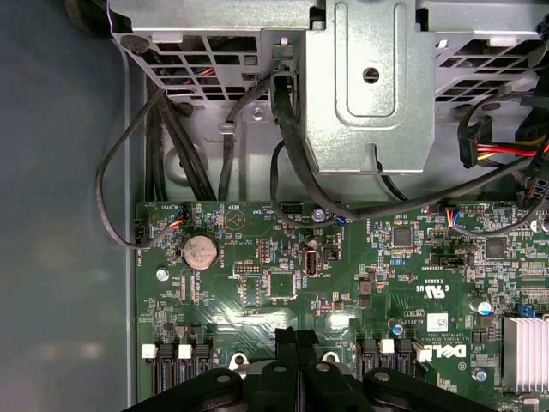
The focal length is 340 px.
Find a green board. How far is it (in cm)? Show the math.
Position in the image: (389, 268)
Edges: (137, 259), (517, 316)
Size in pixels = √((517 - 137)² + (316 - 259)²) = 384 px
True size ≈ 23.8 cm
Depth = focal length × true size / size in pixels = 340 × 23.8 / 384 = 21.1 cm
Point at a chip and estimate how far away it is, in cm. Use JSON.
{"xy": [403, 239], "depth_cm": 20.7}
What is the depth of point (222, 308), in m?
0.206
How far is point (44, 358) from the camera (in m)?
0.126
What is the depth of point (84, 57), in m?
0.154
